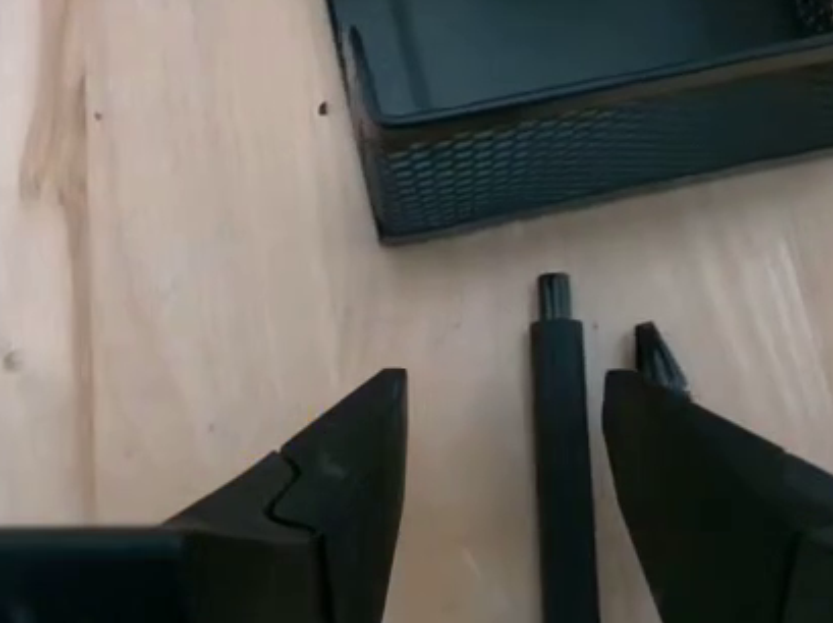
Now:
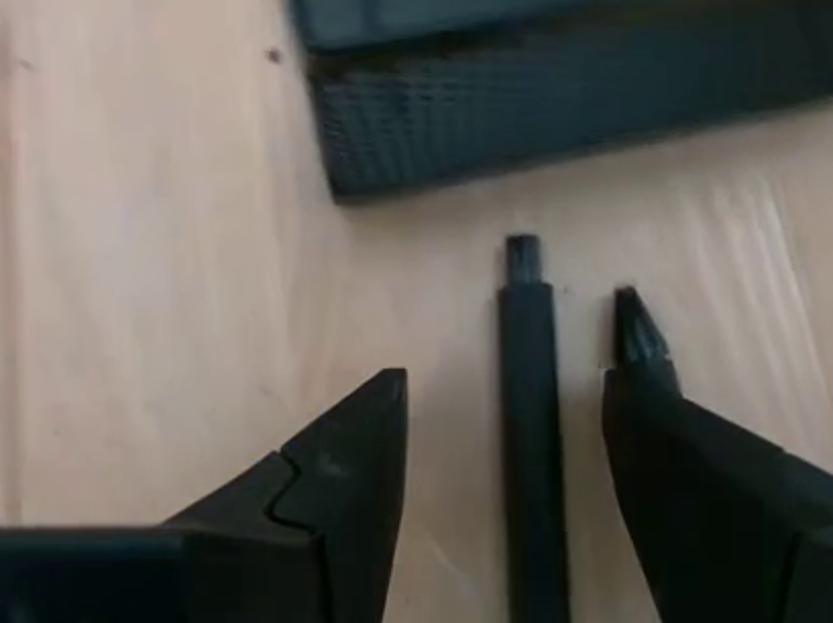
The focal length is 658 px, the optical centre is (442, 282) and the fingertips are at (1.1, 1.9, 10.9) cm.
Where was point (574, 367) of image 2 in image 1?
[600, 396]
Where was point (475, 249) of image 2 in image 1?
[510, 286]
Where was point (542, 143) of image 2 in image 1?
[572, 190]
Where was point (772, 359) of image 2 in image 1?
[786, 392]
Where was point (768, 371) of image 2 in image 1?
[782, 404]
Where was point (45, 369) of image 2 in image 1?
[117, 395]
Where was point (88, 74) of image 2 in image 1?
[156, 125]
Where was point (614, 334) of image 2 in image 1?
[635, 365]
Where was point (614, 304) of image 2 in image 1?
[635, 338]
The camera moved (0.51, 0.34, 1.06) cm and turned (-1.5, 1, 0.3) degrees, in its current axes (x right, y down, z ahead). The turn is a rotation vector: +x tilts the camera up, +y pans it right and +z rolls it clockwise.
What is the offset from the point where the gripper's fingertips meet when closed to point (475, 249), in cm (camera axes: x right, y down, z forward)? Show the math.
Match in image 1: (510, 286)
Lens distortion: small
Without the rotation = (510, 286) rotated by (1.5, -1, -0.3) degrees = (498, 268)
Parallax in x = 498 − 475 = 23 px
Pixels from centre = 498 − 442 = 56 px
Depth = (focal length × move right − pixels from centre × move ahead) ÷ parallax = (658 × 0.51 − 56 × 1.06) ÷ 23 = (335.58 − 59.36) ÷ 23 = 276.22 ÷ 23 = 12.0 cm
Right of the camera = (x − centre x) × depth ÷ focal length = (475 − 442) × 12.0 ÷ 658 = 0.6 cm
Down from the camera = (y − centre y) × depth ÷ focal length = (249 − 282) × 12.0 ÷ 658 = -0.6 cm
From the fingertips = (right, down, depth) − fingertips = (0.6, -0.6, 12.0) − (1.1, 1.9, 10.9) = (-0.5, -2.5, 1.1) cm
Would the fingertips close on that exact spot? no
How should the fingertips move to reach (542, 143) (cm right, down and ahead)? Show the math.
Match in image 1: (572, 190)
Lens distortion: small
Without the rotation = (572, 190) rotated by (1.5, -1, -0.3) degrees = (560, 172)
Parallax in y = 172 − 143 = 29 px
Pixels from centre = 172 − 282 = -110 px
Depth = (focal length × move down − pixels from centre × move ahead) ÷ parallax = (658 × 0.34 − (-110) × 1.06) ÷ 29 = (223.72 − (-116.6)) ÷ 29 = 340.32 ÷ 29 = 11.7 cm
Right of the camera = (x − centre x) × depth ÷ focal length = (542 − 442) × 11.7 ÷ 658 = 1.8 cm
Down from the camera = (y − centre y) × depth ÷ focal length = (143 − 282) × 11.7 ÷ 658 = -2.5 cm
From the fingertips = (right, down, depth) − fingertips = (1.8, -2.5, 11.7) − (1.1, 1.9, 10.9) = (0.7, -4.4, 0.8) cm
Would the fingertips close on that exact spot? no
